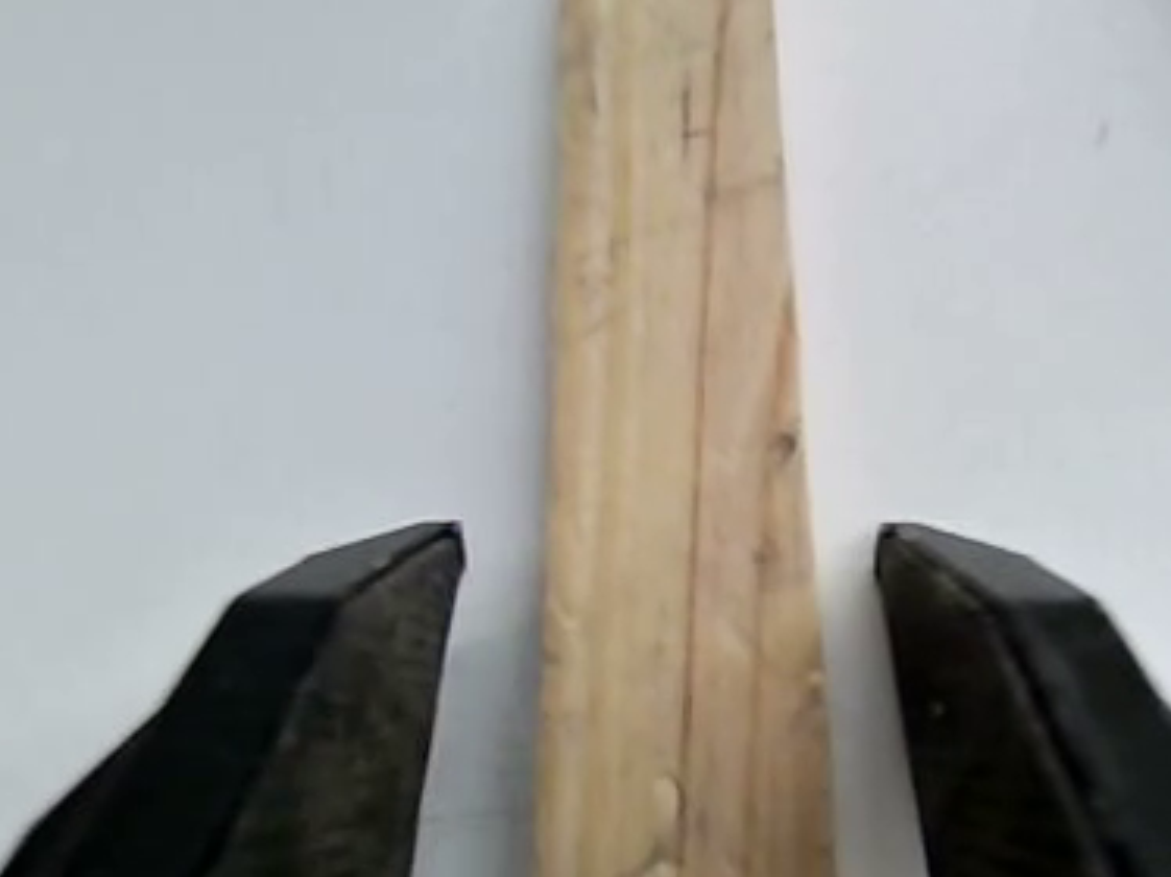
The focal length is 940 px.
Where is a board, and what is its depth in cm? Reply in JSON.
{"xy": [687, 866], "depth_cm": 8.5}
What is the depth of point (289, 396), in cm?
12.1
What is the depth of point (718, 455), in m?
0.10
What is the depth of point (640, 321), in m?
0.10
